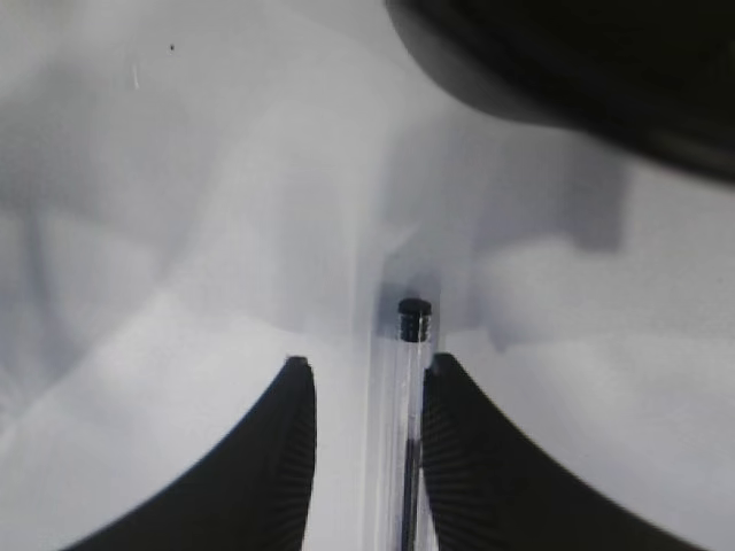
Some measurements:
Estimate how far from the lens the pen @ <401, 426> is.
Answer:
Close to 152 millimetres.
Order pixel <455, 385> and pixel <95, 320> by distance to the camera: which is closest?
Answer:
Should be pixel <455, 385>.
For this image, is the camera closer to pixel <466, 160> or not, when compared with pixel <613, 522>? Return a boolean.
Answer:
false
How much further away from here is pixel <461, 475> than pixel <632, 529>?
Answer:
20 millimetres.
What's the depth to pixel <498, 47>?
Answer:
That's 121 millimetres.
Give an estimate of the distance between pixel <613, 522> and pixel <455, 385>.
Answer:
The distance is about 40 millimetres.
